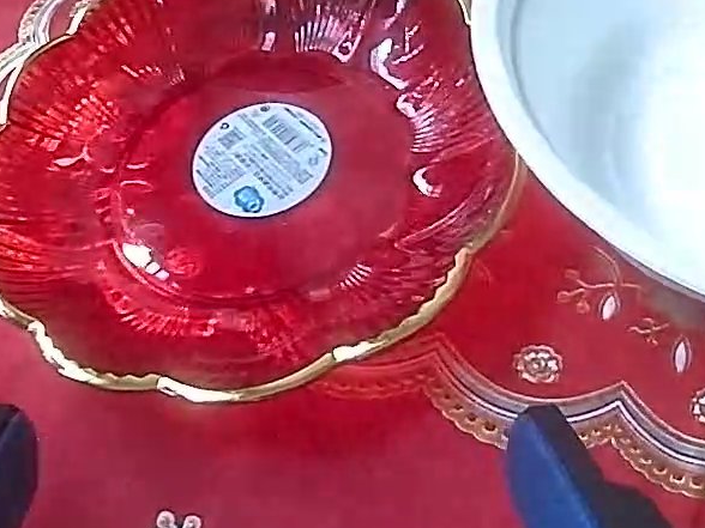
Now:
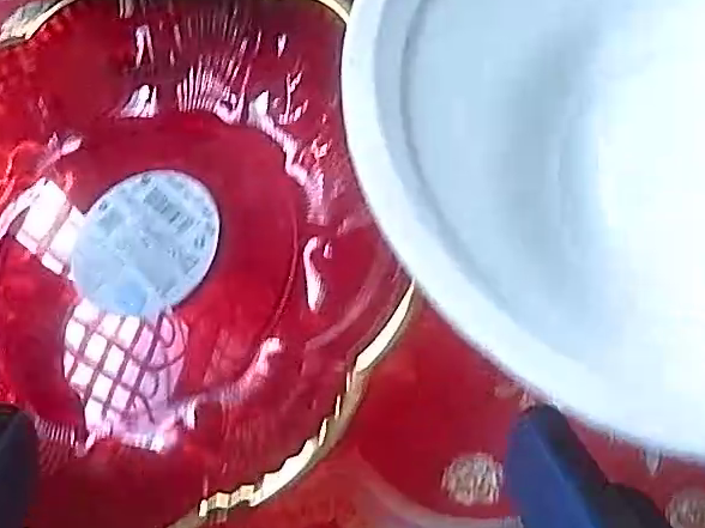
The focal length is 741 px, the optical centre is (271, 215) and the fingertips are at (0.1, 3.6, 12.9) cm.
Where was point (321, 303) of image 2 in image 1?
[420, 216]
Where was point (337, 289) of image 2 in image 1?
[435, 206]
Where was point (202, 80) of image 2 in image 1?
[319, 30]
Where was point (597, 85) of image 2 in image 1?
[652, 82]
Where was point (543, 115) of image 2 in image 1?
[607, 97]
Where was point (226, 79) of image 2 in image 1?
[342, 31]
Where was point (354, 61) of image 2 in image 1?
[480, 17]
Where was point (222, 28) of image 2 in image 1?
out of view
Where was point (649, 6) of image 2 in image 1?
[696, 23]
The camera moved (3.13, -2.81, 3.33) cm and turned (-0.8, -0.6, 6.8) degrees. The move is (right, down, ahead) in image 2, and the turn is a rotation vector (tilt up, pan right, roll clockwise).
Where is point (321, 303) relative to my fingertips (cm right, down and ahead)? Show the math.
Match in image 1: (420, 216)
Lens distortion: small
Corrected for the turn = (420, 216) rotated by (0.8, 0.6, -6.8) degrees = (427, 188)
Parallax in y = 188 − 303 = -115 px
Pixels from centre = 188 − 215 = -27 px
Depth = (focal length × move down − pixels from centre × move ahead) ÷ parallax = (741 × (-2.81) − (-27) × 3.33) ÷ (-115) = (-2082.21 − (-89.91)) ÷ (-115) = -1992.3 ÷ (-115) = 17.3 cm
Right of the camera = (x − centre x) × depth ÷ focal length = (321 − 271) × 17.3 ÷ 741 = 1.2 cm
Down from the camera = (y − centre y) × depth ÷ focal length = (303 − 215) × 17.3 ÷ 741 = 2.1 cm
From the fingertips = (right, down, depth) − fingertips = (1.2, 2.1, 17.3) − (0.1, 3.6, 12.9) = (1.1, -1.5, 4.4) cm
Between the fingers? no
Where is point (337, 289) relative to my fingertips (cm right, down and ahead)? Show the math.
Match in image 1: (435, 206)
Lens distortion: small
Corrected for the turn = (435, 206) rotated by (0.8, 0.6, -6.8) degrees = (440, 176)
Parallax in y = 176 − 289 = -113 px
Pixels from centre = 176 − 215 = -39 px
Depth = (focal length × move down − pixels from centre × move ahead) ÷ parallax = (741 × (-2.81) − (-39) × 3.33) ÷ (-113) = (-2082.21 − (-129.87)) ÷ (-113) = -1952.34 ÷ (-113) = 17.3 cm
Right of the camera = (x − centre x) × depth ÷ focal length = (337 − 271) × 17.3 ÷ 741 = 1.5 cm
Down from the camera = (y − centre y) × depth ÷ focal length = (289 − 215) × 17.3 ÷ 741 = 1.7 cm
From the fingertips = (right, down, depth) − fingertips = (1.5, 1.7, 17.3) − (0.1, 3.6, 12.9) = (1.4, -1.9, 4.4) cm
Between the fingers? no
